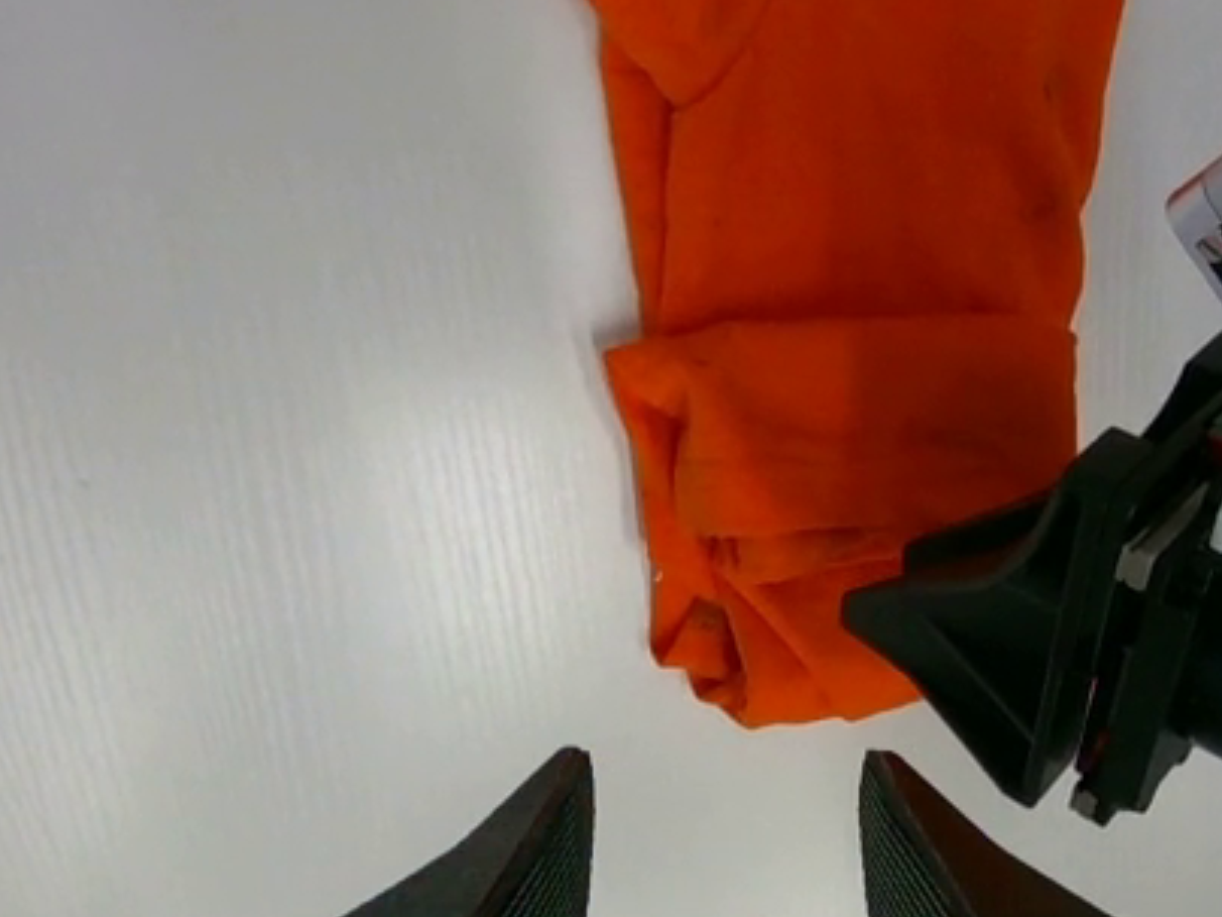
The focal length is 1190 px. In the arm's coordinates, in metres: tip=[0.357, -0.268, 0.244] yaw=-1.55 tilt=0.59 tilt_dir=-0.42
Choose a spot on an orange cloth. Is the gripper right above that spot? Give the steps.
Orange cloth: pixel (857, 80)
Where the gripper would land: (521, 437)
Offset right in the picture ≈ 0.096 m
Offset up in the picture ≈ 0.099 m
Picture right, in the arm's axes = (cos(yaw), sin(yaw)) = (cos(-1.55), sin(-1.55)) = (0.021, -1.000)
Picture up, in the arm's axes = (-sin(yaw), cos(yaw)) = (1.000, 0.021)
Move = offset right × picture right + offset up × picture up = 0.096 × (0.021, -1.000) + 0.099 × (1.000, 0.021) = (0.101, -0.094) m
New position = tip + move = (0.357, -0.268) + (0.101, -0.094) = (0.458, -0.362) m
Distance to move = √(0.101² + (-0.094)²) = 0.138 m
Lined up (within 0.02 m)? 0.138 ≥ 0.02, so no
